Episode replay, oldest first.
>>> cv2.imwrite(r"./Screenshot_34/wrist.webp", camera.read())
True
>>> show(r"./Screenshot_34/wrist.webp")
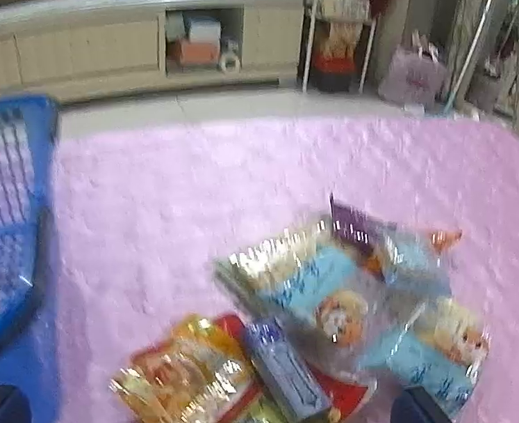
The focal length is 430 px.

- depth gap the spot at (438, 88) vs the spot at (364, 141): 1.19 metres
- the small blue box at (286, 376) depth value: 0.24 metres
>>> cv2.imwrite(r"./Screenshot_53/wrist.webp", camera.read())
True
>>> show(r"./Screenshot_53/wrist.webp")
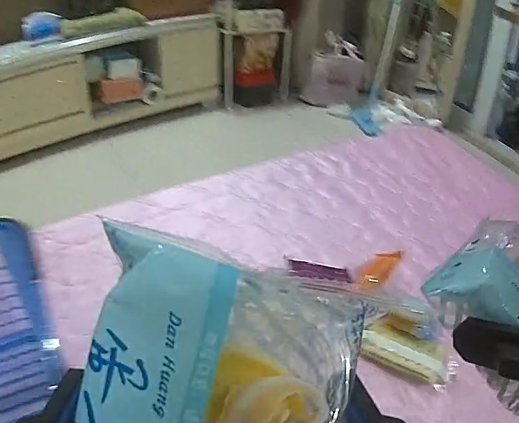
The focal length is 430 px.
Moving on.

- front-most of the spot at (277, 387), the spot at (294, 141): the spot at (277, 387)
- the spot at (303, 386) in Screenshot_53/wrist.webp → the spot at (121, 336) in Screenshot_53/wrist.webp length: 0.04 metres
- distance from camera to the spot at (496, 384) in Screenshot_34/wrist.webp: 0.27 metres
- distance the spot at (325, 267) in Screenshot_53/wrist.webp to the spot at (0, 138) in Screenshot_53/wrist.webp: 1.36 metres
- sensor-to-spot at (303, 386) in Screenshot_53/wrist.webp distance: 0.09 metres
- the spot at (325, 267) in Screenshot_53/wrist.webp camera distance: 0.44 metres
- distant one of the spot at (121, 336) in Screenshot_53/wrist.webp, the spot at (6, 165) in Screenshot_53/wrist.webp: the spot at (6, 165) in Screenshot_53/wrist.webp
